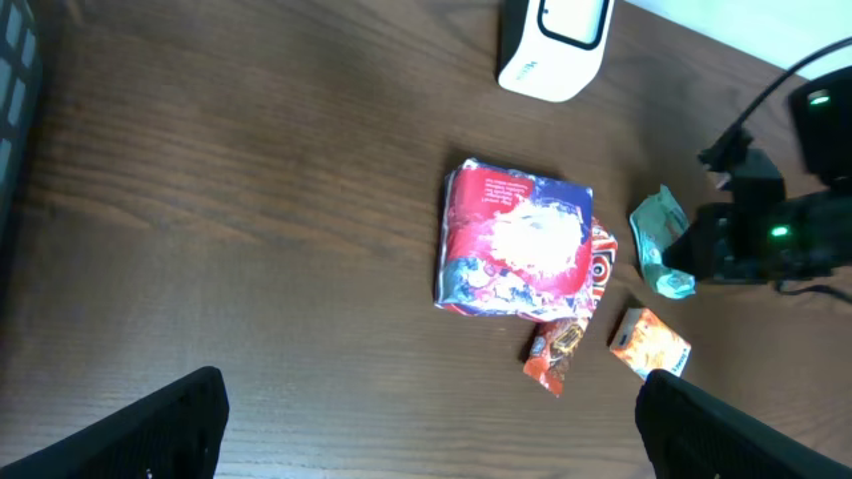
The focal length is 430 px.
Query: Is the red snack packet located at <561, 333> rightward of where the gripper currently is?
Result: yes
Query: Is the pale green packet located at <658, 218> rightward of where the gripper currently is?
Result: yes
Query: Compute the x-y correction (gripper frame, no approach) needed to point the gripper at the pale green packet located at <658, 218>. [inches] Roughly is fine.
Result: right 10 inches, down 4 inches
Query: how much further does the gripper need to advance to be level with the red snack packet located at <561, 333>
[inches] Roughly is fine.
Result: around 10 inches
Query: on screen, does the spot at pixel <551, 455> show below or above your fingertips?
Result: below
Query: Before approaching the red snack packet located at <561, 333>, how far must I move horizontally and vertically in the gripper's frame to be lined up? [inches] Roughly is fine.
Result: right 5 inches, down 7 inches
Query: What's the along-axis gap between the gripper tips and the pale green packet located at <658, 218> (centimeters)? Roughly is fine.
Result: around 35 centimeters
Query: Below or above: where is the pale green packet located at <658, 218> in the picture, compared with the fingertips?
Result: above
